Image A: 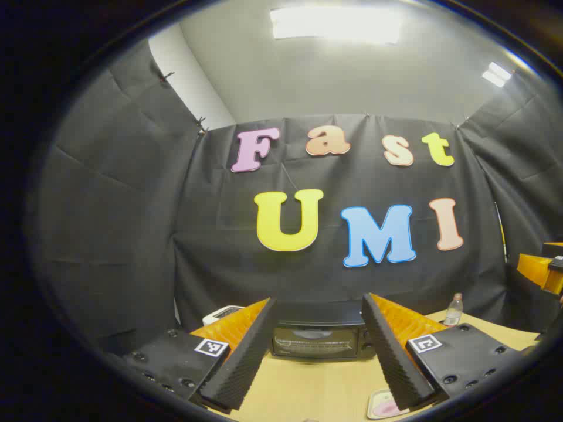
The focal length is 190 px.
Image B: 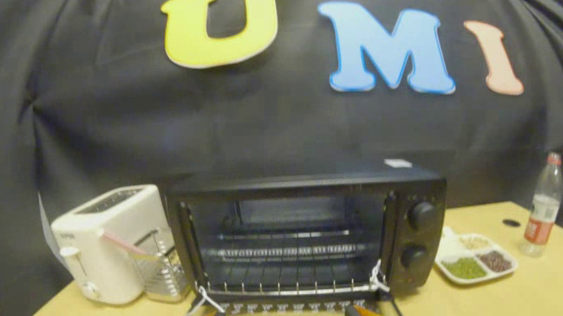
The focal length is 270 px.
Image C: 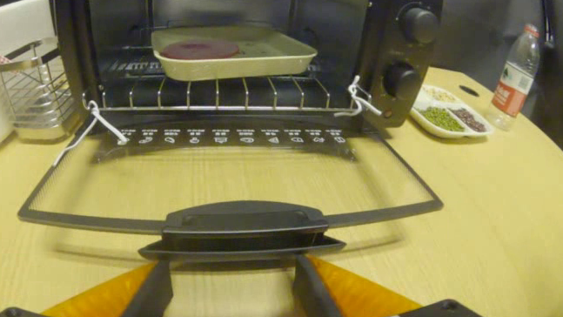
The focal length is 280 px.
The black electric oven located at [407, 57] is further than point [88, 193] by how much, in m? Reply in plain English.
Measured from the camera, the black electric oven located at [407, 57] sits behind point [88, 193] by 0.046 m.

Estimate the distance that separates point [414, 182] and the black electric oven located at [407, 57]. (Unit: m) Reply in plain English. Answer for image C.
As the crow flies, point [414, 182] to the black electric oven located at [407, 57] is 0.137 m.

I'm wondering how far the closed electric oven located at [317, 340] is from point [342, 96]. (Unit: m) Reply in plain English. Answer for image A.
In the real scene, point [342, 96] and the closed electric oven located at [317, 340] are separated by 2.882 m, point to point.

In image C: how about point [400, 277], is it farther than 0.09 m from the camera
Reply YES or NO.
YES.

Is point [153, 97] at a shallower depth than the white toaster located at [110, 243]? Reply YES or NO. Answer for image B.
NO.

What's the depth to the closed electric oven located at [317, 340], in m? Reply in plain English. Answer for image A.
The scene depth at the closed electric oven located at [317, 340] is 0.452 m.

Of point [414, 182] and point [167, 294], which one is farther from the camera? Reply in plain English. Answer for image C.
For point [167, 294] versus point [414, 182], the deeper object is point [414, 182].

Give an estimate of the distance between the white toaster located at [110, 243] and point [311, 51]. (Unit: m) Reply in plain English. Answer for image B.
The distance separating the white toaster located at [110, 243] and point [311, 51] is roughly 0.617 m.

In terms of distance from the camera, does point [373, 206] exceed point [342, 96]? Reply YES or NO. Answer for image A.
NO.

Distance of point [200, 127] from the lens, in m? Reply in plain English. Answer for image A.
The range from the camera to point [200, 127] is 1.385 m.

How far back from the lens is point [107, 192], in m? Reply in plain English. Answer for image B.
The distance between the lens and point [107, 192] is 0.639 m.

